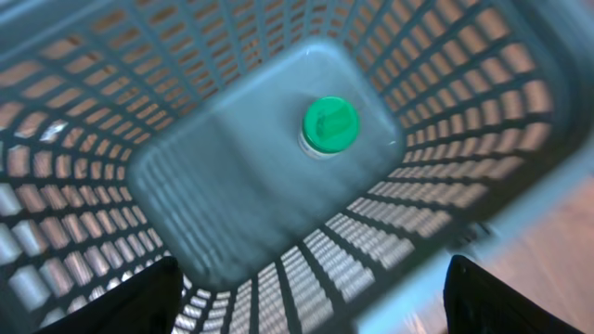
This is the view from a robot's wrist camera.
Along the camera's viewing axis, the green lid is 13.9 inches out.
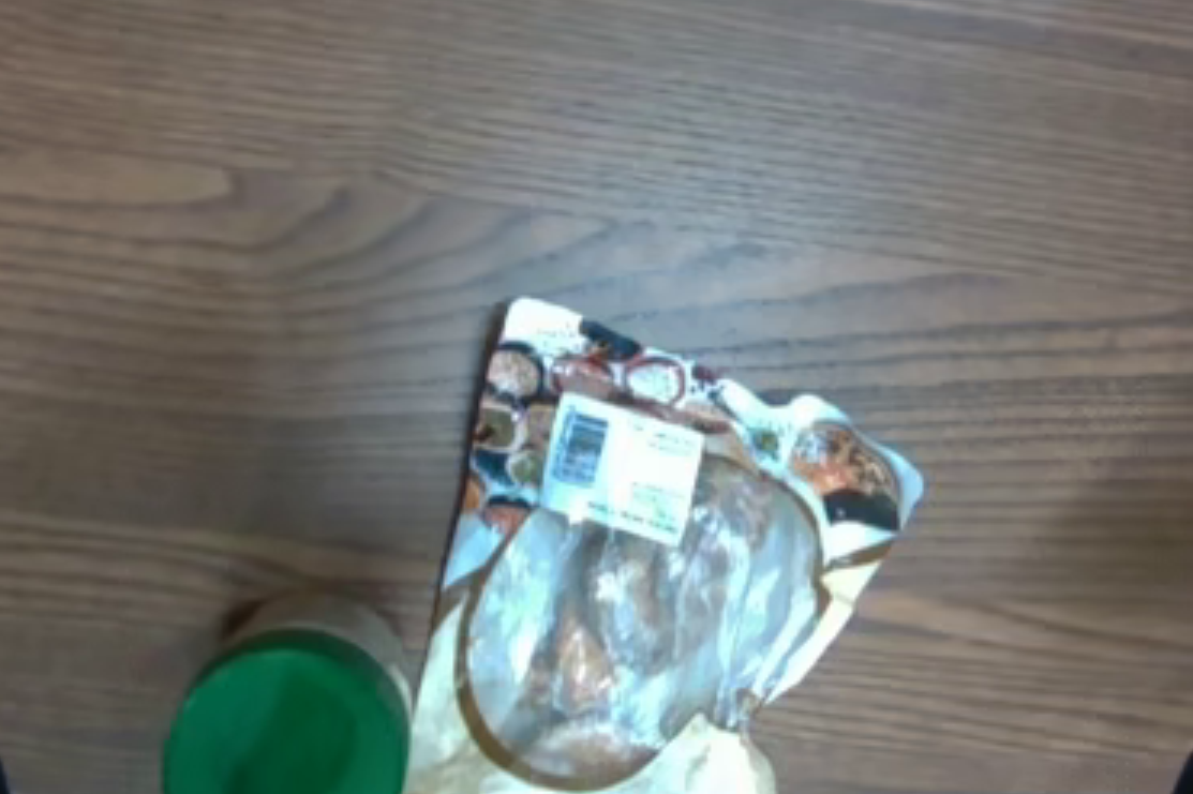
Along the camera's viewing axis, the label near (628, 458) is 13.5 inches out.
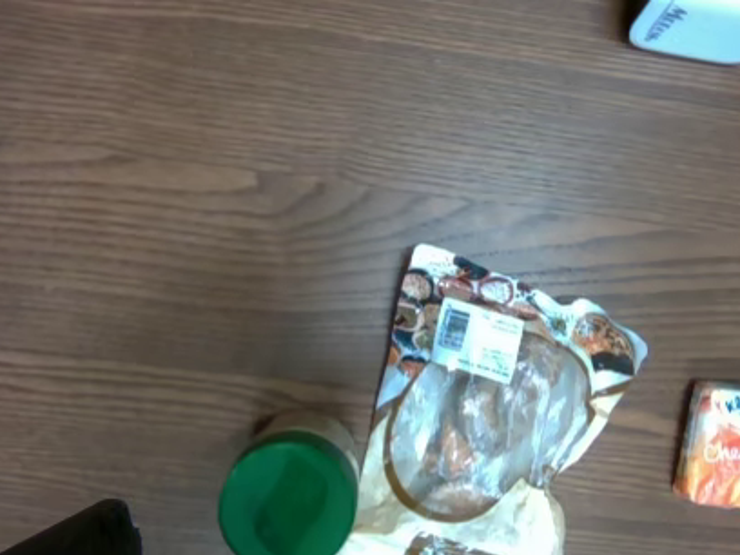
Along the camera's viewing axis, the label near (476, 334) is 13.4 inches out.
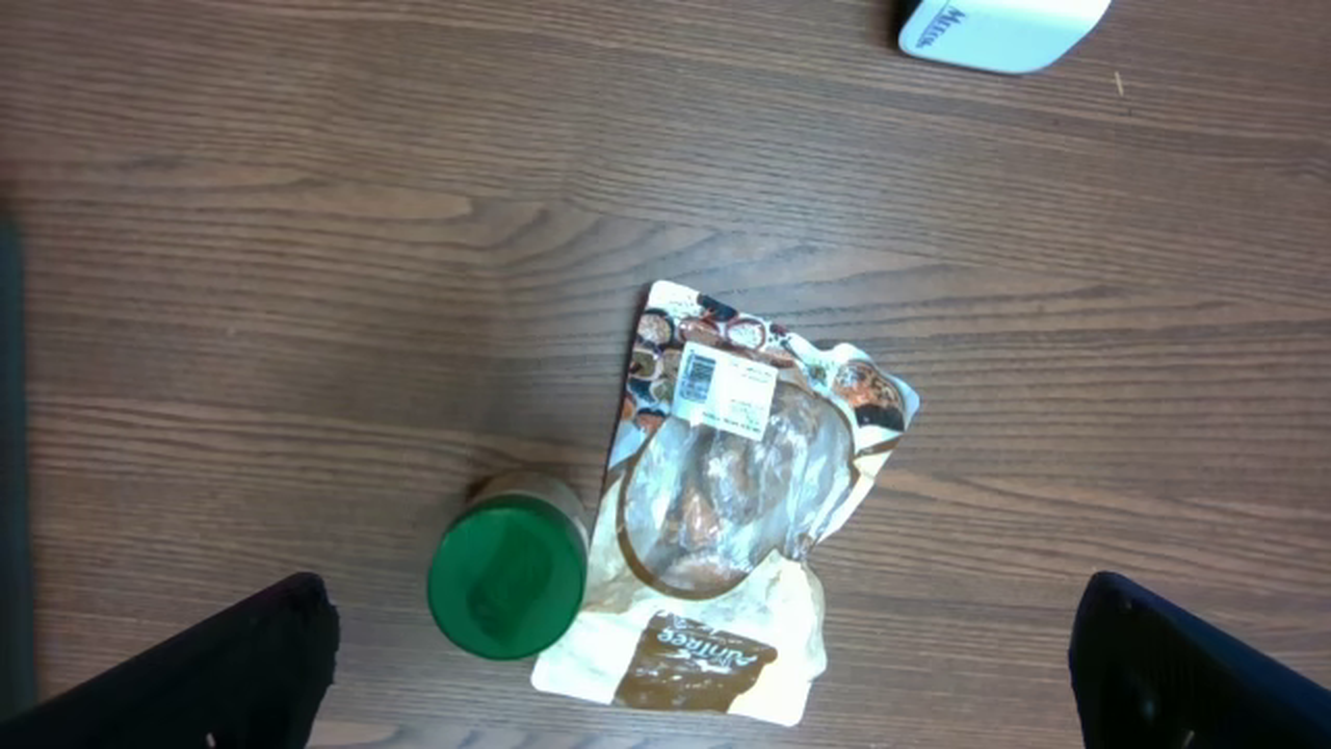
Along the camera's viewing axis, the label near (728, 383) is 13.4 inches out.
